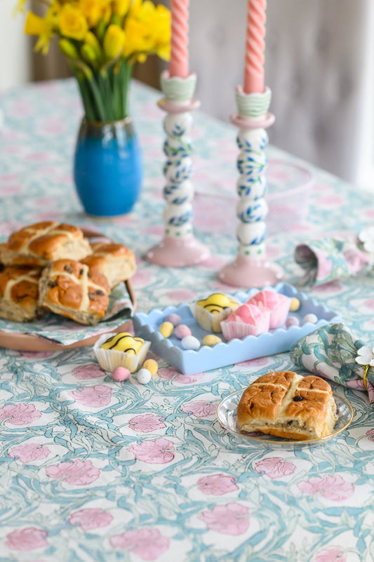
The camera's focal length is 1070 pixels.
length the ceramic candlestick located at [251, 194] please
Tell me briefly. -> 8.2 inches.
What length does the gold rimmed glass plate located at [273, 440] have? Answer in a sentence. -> It comes to about 4.4 inches.
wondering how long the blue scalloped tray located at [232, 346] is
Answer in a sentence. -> It's about 7.8 inches long.
